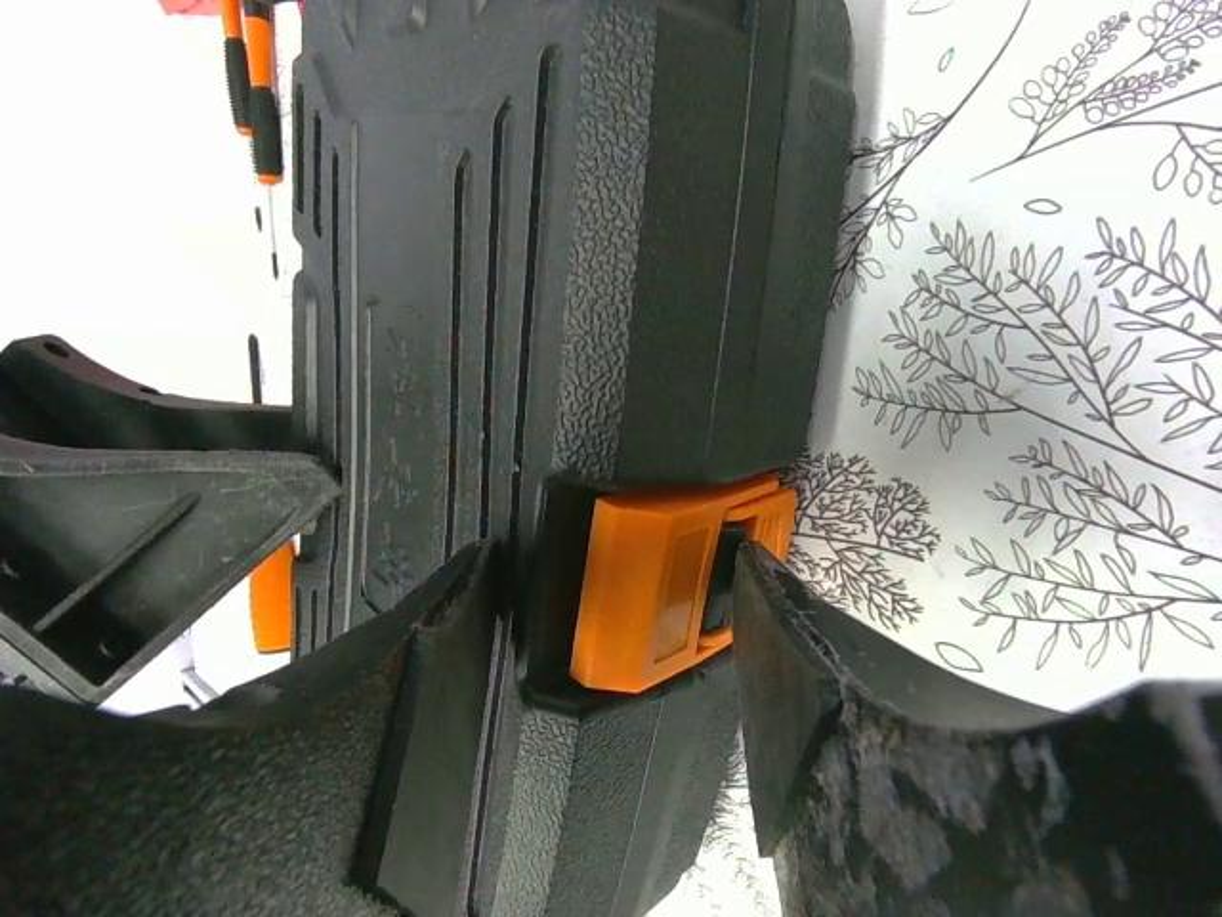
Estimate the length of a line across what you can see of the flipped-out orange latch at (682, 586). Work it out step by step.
Real size ≈ 3.4 cm
Endpoints: (669, 676), (698, 489)
Size in pixels = √((698 - 669)² + (676 - 489)²) = 189 px
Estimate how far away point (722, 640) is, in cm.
14.7
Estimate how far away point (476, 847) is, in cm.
15.1
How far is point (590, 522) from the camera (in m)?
0.127
